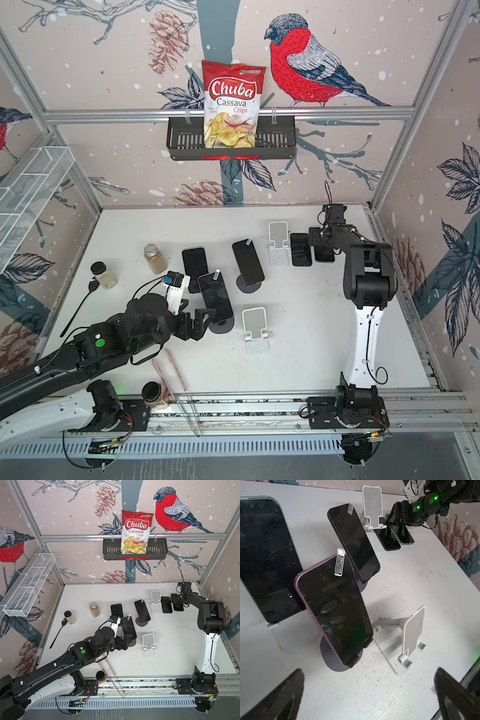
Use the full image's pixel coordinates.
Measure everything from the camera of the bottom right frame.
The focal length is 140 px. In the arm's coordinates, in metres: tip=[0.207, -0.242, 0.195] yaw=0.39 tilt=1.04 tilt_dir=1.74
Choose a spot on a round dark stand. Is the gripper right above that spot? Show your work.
Round dark stand: pixel (328, 660)
Going straight down, the gripper lands at: (332, 680)
Offset right in the picture ≈ -0.010 m
Offset up in the picture ≈ 0.030 m
Picture right, in the arm's axes = (cos(yaw), sin(yaw)) = (cos(0.39), sin(0.39)) = (0.925, 0.380)
Picture up, in the arm's axes = (-sin(yaw), cos(yaw)) = (-0.380, 0.925)
Move = offset right × picture right + offset up × picture up = -0.010 × (0.925, 0.380) + 0.030 × (-0.380, 0.925) = (-0.021, 0.024) m
Target = tip + move = (0.207, -0.242) + (-0.021, 0.024) = (0.186, -0.218) m
Distance to move = √((-0.021)² + 0.024²) = 0.032 m
Lined up (within 0.02 m)? 0.032 ≥ 0.02, so no
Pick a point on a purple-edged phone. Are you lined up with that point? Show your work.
Purple-edged phone: pixel (335, 613)
Going straight down, the gripper lands at: (332, 680)
Offset right in the picture ≈ -0.021 m (measured in the arm's xy plane; from this camera angle, the point appears right of the landing spot)
Offset up in the picture ≈ 0.068 m
Picture right, in the arm's axes = (cos(yaw), sin(yaw)) = (cos(0.39), sin(0.39)) = (0.925, 0.380)
Picture up, in the arm's axes = (-sin(yaw), cos(yaw)) = (-0.380, 0.925)
Move = offset right × picture right + offset up × picture up = -0.021 × (0.925, 0.380) + 0.068 × (-0.380, 0.925) = (-0.045, 0.055) m
Target = tip + move = (0.207, -0.242) + (-0.045, 0.055) = (0.162, -0.187) m
Distance to move = √((-0.045)² + 0.055²) = 0.071 m
Lined up (within 0.02 m)? 0.071 ≥ 0.02, so no
